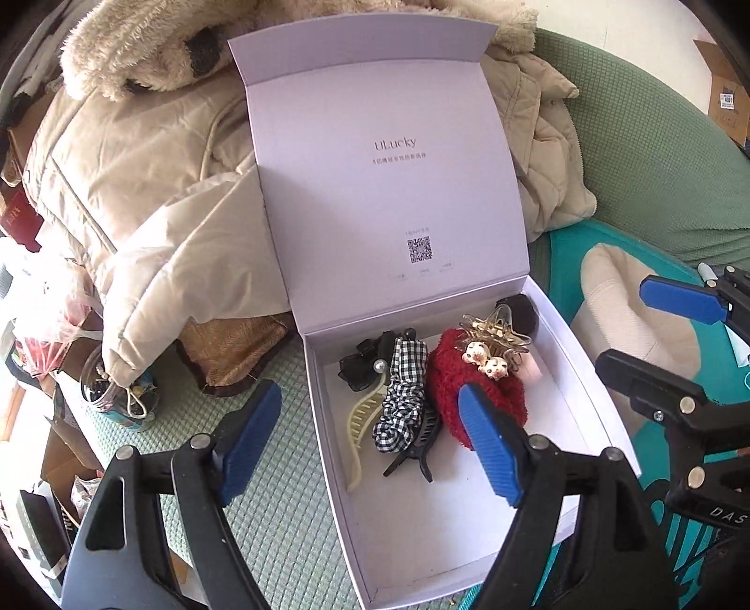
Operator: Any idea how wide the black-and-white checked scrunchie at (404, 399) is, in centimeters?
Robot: ~3.1 cm
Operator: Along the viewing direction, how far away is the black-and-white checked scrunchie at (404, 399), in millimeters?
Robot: ~213 mm
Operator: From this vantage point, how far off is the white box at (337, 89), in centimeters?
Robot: ~19.5 cm
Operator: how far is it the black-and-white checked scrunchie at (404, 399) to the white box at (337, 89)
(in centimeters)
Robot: ~25.8 cm
